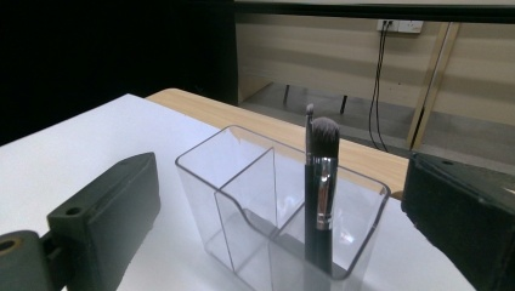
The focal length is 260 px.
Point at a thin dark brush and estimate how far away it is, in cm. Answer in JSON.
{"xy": [324, 142], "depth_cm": 16.2}
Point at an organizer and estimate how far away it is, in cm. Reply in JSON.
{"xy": [245, 169], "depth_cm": 17.8}
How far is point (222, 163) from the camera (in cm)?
21.2
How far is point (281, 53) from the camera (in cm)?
151.5
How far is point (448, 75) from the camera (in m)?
1.123
